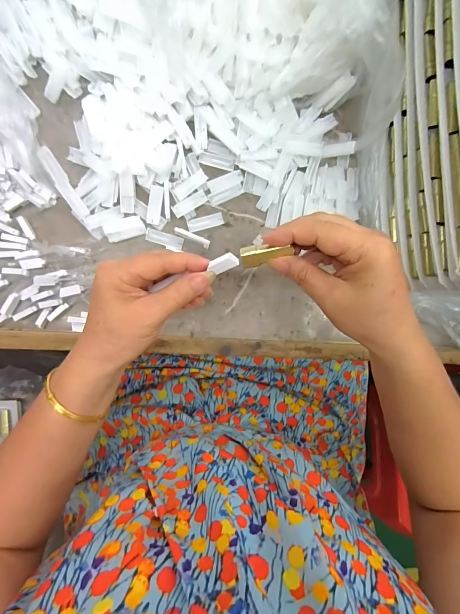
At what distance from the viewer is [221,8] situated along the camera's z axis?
340 millimetres

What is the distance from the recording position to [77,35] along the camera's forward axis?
0.369m

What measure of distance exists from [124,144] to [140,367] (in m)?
0.267

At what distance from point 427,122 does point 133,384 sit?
1.431ft

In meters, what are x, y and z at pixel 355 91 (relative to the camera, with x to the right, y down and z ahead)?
(0.137, -0.233, 0.366)

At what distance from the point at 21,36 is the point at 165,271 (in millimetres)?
320

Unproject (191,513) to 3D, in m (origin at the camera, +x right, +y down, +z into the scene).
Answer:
(-0.027, 0.150, 0.231)

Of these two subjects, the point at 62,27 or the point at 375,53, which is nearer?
the point at 375,53

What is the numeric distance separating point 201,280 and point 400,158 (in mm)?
244

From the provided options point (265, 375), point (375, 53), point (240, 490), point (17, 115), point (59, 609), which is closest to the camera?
point (59, 609)

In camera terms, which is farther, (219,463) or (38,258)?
(38,258)

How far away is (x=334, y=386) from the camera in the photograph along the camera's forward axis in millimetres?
463

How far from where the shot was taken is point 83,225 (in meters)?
0.382

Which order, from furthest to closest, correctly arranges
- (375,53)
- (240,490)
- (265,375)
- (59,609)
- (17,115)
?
1. (265,375)
2. (17,115)
3. (375,53)
4. (240,490)
5. (59,609)

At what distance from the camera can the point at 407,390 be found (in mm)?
249

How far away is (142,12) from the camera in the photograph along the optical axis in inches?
13.63

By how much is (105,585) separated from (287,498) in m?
0.128

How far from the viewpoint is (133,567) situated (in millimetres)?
189

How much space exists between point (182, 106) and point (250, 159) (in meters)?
0.092

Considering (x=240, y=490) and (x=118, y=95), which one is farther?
(x=118, y=95)

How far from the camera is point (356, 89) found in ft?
1.196

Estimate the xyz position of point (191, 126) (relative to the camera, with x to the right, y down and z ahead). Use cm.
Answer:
(-4.2, -20.3, 38.7)

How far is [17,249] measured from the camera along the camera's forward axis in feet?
1.227
